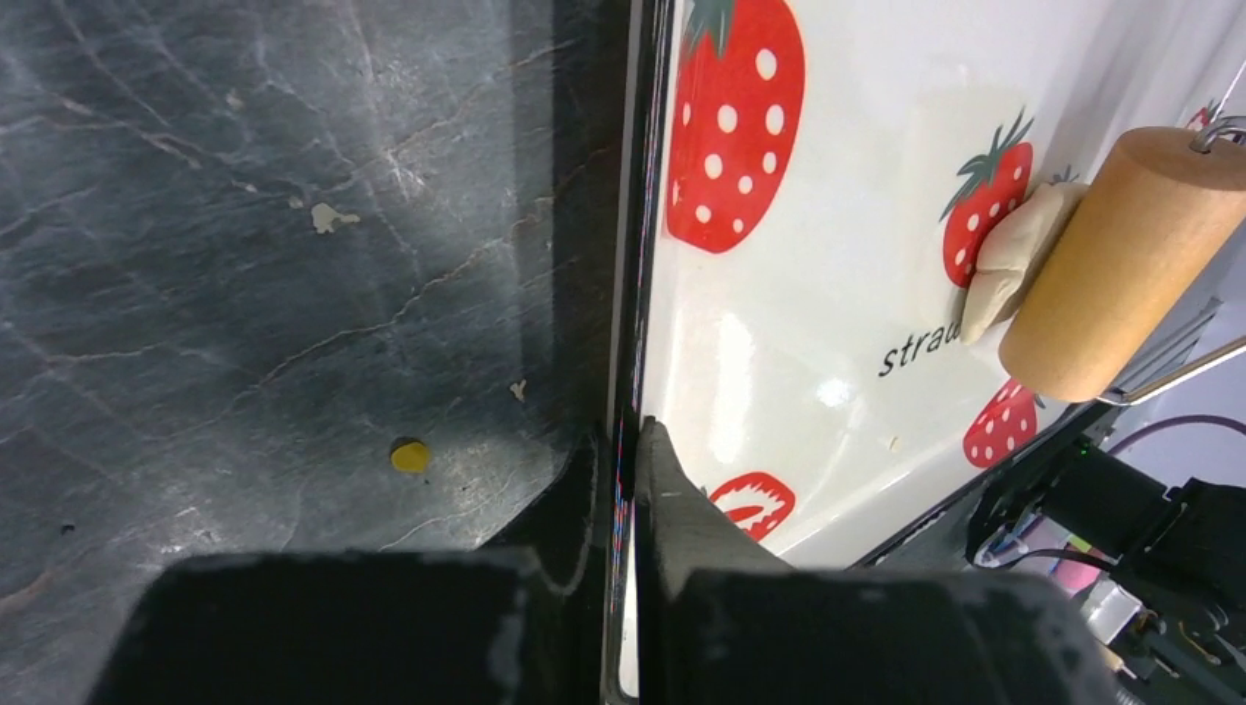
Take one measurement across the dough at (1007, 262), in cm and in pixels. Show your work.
Physical span ~ 6.1 cm
Opposite edges: (962, 339), (1053, 185)
Span in pixels = sqrt((1053 - 962)**2 + (339 - 185)**2) = 179 px
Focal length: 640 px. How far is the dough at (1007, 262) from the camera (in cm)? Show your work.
Distance = focal length * physical span / span in pixels = 640 * 6.1 / 179 = 21.8 cm
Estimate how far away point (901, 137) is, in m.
0.161
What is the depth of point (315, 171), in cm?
8.9
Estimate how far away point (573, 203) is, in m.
0.117
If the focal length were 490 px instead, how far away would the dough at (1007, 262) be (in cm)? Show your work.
Distance = focal length * physical span / span in pixels = 490 * 6.1 / 179 = 16.7 cm
